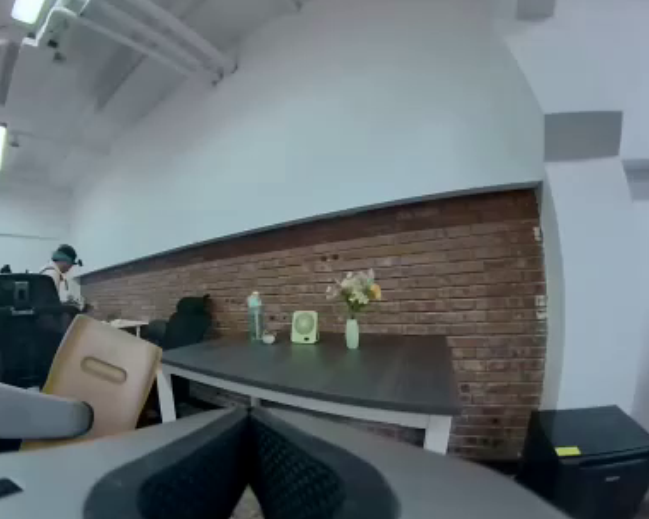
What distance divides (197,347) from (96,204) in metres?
3.175

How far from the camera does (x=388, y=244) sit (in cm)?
142.5

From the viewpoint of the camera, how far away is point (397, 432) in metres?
1.309

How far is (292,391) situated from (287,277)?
39.93 inches

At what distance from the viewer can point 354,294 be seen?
1074 millimetres

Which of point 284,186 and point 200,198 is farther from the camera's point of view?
point 200,198

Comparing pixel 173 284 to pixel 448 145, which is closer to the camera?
pixel 448 145

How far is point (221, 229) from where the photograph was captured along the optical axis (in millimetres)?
1707

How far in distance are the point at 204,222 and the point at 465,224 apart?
1.669 metres

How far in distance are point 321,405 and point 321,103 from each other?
156.9 centimetres

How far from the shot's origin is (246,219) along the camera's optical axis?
5.333 ft

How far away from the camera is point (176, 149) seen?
1.979 m

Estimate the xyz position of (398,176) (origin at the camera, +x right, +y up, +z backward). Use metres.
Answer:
(0.374, 0.408, -1.293)

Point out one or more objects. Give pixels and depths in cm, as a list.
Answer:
- wooden chair (101,376): 13.2 cm

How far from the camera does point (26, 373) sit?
1.870 ft

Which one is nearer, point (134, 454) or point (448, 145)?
point (134, 454)

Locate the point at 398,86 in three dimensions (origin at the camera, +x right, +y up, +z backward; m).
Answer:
(0.434, 0.926, -1.304)

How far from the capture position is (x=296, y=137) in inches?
60.12
